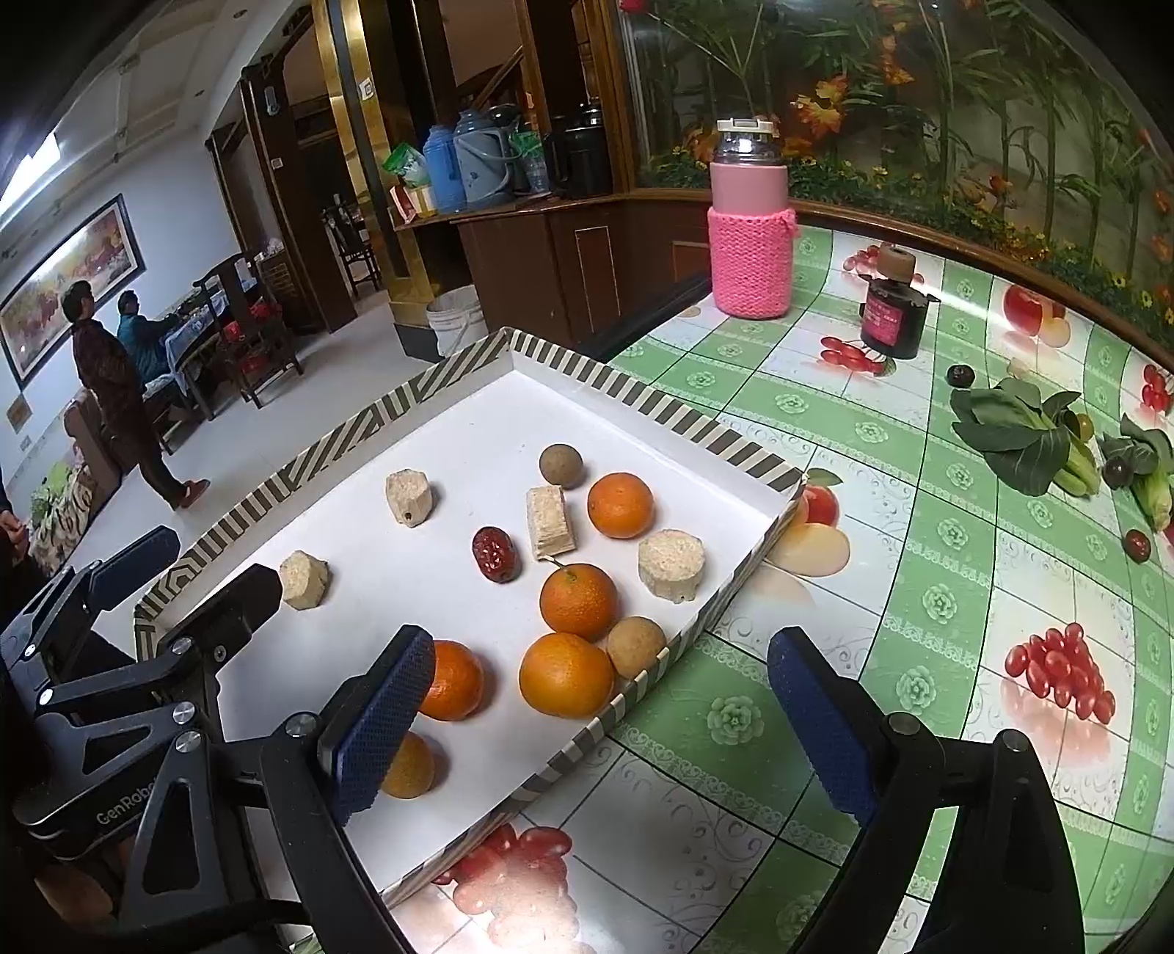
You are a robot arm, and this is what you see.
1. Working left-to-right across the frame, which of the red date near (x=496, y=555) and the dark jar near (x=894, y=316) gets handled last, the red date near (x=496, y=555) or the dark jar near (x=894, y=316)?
the dark jar
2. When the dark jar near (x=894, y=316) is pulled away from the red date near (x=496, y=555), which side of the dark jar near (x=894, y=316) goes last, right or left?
left
